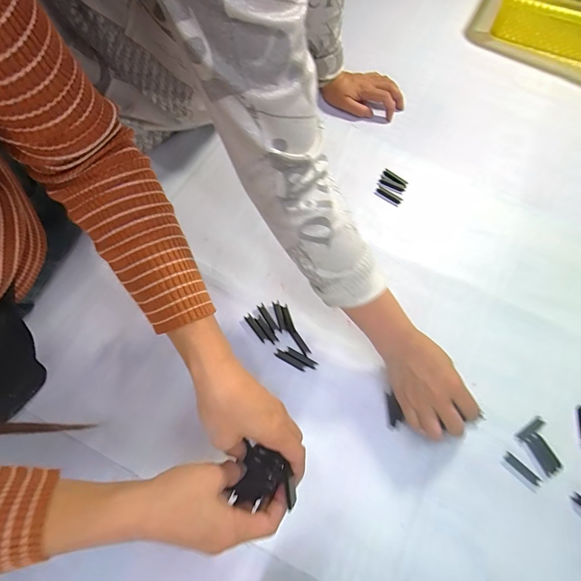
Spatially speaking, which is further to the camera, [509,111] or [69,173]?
[509,111]

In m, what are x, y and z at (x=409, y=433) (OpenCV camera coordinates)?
(0.151, 0.181, 0.429)

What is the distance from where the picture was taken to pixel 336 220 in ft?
1.066

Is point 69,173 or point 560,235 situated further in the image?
point 560,235

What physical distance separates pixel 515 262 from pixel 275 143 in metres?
0.461

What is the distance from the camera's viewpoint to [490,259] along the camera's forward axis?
1.761 feet

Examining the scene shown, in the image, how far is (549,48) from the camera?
826 mm

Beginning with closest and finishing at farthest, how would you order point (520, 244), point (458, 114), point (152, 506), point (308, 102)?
point (152, 506) → point (308, 102) → point (520, 244) → point (458, 114)

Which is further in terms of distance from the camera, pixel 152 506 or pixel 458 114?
pixel 458 114

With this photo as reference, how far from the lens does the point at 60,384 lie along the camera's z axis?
16.38 inches

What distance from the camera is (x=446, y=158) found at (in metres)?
0.638

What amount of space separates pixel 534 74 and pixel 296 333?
858 millimetres

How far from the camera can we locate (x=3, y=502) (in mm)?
229

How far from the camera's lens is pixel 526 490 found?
1.348 ft

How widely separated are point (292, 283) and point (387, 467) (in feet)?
0.877

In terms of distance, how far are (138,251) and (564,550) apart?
0.559m

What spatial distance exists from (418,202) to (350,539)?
19.69 inches

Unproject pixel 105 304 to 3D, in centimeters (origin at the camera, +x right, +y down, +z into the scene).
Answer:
(-25.1, 1.8, 45.8)

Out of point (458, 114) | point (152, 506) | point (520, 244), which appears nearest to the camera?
point (152, 506)

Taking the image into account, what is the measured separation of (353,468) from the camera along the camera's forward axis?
404 millimetres

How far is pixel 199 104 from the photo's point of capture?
1.492 ft

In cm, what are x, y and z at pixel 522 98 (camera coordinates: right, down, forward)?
(50.1, -41.4, 72.8)

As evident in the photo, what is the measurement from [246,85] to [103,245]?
0.570ft
